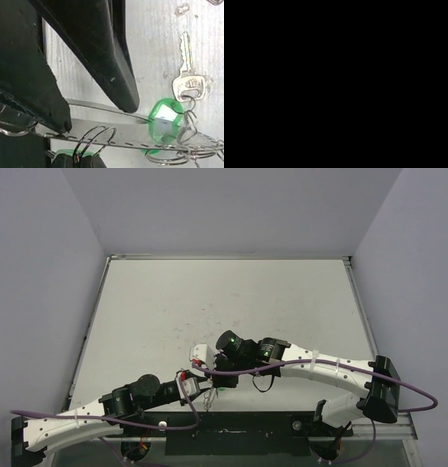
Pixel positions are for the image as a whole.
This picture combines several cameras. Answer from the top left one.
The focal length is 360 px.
Please tell me the depth of the spot at column 15, row 48 as seen from the camera. (Unit: millimetres)
=> 126
Please tell me the depth of the spot at column 150, row 23 as seen from the camera. (Unit: millimetres)
=> 289
Please tell me the depth of the spot at column 200, row 140 as seen from the camera. (Unit: millimetres)
=> 287
Please tell me the depth of the spot at column 101, row 25 as seen from the camera. (Unit: millimetres)
=> 100
Please tell me the depth of the spot at column 71, row 99 as seen from the camera. (Unit: millimetres)
=> 293
Please tell me the depth of the spot at column 82, row 58 as seen from the camera. (Unit: millimetres)
=> 112
